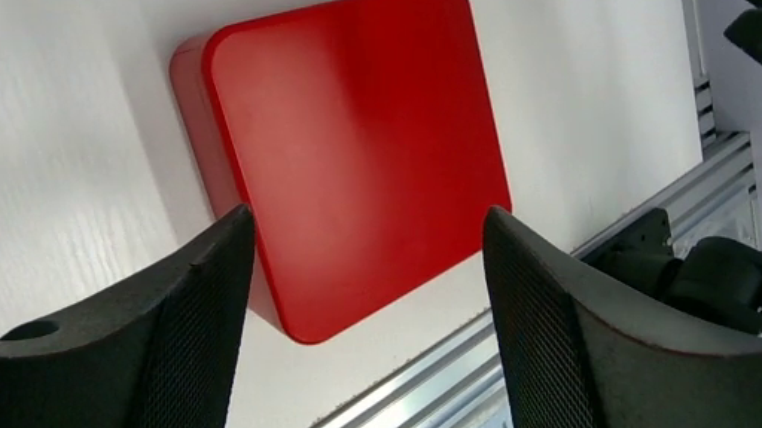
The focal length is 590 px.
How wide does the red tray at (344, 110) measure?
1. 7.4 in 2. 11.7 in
1
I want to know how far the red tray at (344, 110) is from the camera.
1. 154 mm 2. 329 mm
2
